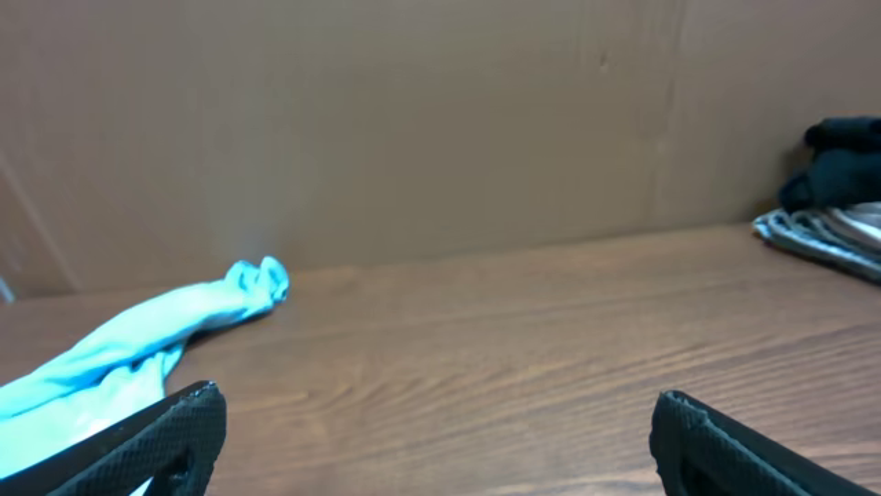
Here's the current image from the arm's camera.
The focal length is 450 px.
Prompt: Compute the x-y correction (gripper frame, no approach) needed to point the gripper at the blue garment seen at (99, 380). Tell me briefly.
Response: It's 30.8 centimeters left and 21.0 centimeters down.

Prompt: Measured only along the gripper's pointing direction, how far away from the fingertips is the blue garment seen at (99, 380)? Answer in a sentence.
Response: The approach depth from the fingertips to the blue garment seen at (99, 380) is about 23.4 centimeters.

